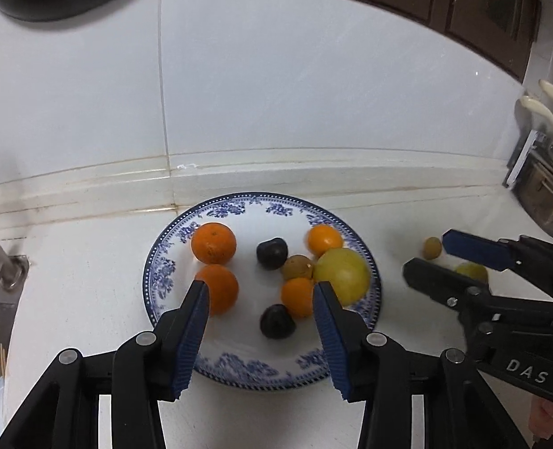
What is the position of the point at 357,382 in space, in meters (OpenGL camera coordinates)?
(0.025, -0.047, -0.069)

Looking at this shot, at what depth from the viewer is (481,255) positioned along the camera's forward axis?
5.69 inches

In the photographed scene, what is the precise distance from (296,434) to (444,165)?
17.18 inches

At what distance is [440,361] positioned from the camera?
0.068 metres

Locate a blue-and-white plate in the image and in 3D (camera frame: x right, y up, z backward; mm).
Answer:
(251,370), at (-17, -104, -175)

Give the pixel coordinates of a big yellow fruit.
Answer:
[342, 276]

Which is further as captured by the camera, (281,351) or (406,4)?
(406,4)

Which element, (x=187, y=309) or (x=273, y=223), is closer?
(x=187, y=309)

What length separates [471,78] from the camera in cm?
29.4

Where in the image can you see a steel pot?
(550, 192)

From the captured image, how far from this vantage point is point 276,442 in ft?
0.476

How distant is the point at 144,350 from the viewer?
70mm

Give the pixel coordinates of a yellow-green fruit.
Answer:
(472,272)

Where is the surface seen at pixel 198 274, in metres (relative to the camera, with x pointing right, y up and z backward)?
(-0.060, -0.038, -0.202)

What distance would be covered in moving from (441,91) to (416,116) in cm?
6.0

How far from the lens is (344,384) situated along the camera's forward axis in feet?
0.240

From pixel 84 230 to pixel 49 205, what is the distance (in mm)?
60

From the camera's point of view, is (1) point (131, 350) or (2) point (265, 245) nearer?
(1) point (131, 350)

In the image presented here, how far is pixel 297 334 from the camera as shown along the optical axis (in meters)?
0.208

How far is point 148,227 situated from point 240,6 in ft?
0.805

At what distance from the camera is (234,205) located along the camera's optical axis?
0.989 ft

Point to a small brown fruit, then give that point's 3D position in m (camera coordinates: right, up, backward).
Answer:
(296,266), at (0.018, -0.036, -0.234)
